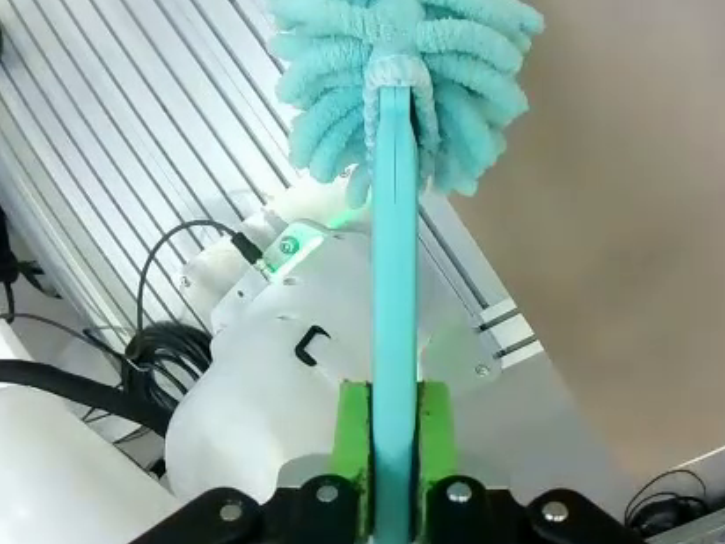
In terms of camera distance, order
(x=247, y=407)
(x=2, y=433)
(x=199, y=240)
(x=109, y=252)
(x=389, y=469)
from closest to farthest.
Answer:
(x=389, y=469) → (x=2, y=433) → (x=247, y=407) → (x=199, y=240) → (x=109, y=252)

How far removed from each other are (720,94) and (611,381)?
185mm

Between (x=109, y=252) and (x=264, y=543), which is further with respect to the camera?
(x=109, y=252)

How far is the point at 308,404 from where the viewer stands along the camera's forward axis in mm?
374

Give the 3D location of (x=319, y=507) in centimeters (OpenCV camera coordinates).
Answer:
(-0.7, 4.0, 10.2)

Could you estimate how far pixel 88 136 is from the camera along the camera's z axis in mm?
595

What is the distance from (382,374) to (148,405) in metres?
0.342

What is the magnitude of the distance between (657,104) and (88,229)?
0.568 meters

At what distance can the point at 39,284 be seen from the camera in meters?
0.717

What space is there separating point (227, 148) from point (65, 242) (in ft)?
0.837

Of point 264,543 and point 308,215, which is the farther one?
point 308,215

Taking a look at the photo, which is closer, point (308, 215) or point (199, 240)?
point (308, 215)

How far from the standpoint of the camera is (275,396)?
0.367 metres

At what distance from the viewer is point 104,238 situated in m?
0.641

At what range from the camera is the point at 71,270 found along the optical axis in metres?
0.679

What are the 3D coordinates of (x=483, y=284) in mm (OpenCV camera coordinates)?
(99, 11, 514)

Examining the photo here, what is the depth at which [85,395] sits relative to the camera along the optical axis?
1.322ft

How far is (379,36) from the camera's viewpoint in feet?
0.403

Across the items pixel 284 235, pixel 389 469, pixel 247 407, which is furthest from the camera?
pixel 284 235

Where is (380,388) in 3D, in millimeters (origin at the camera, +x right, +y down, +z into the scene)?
(4, 23, 126)

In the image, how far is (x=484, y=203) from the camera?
355mm

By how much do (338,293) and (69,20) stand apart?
388 millimetres

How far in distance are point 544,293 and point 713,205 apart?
0.368 feet
